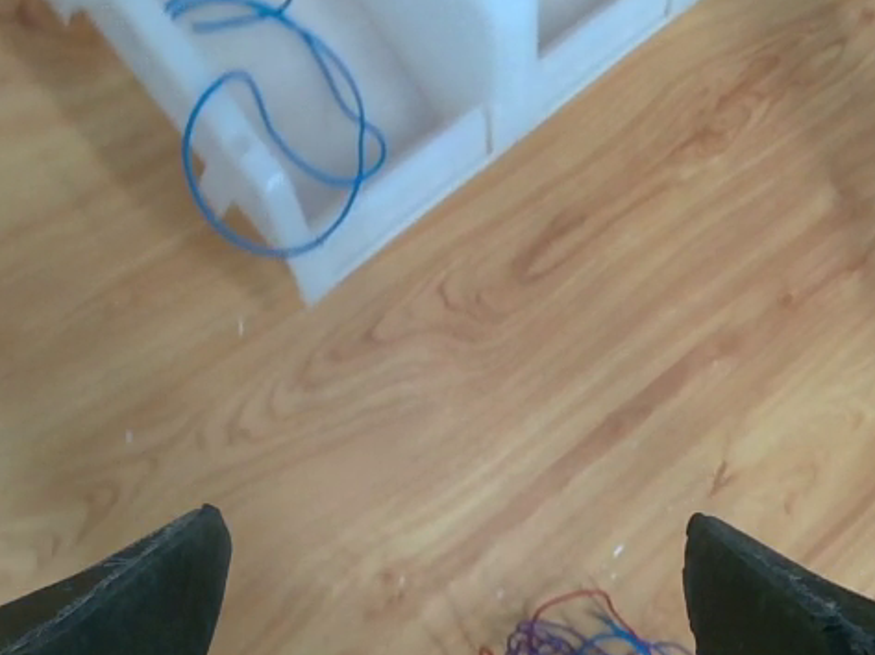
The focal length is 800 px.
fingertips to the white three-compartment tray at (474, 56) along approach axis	9.2 inches
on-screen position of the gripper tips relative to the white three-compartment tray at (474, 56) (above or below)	below
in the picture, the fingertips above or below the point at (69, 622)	above
